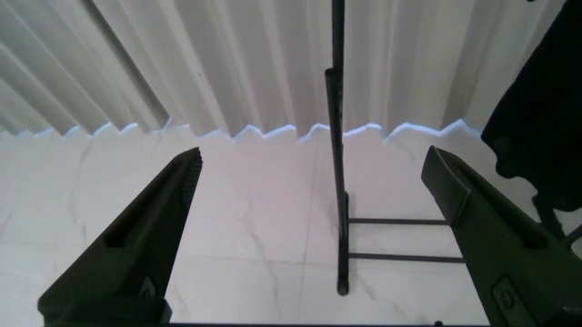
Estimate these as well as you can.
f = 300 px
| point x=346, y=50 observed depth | 1.15 m |
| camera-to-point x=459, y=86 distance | 1.18 m |
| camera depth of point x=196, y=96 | 1.42 m |
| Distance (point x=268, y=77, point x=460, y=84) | 0.79 m |
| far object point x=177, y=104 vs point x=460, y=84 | point x=177, y=104 |
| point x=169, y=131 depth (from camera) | 1.63 m |
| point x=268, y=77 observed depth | 1.31 m |
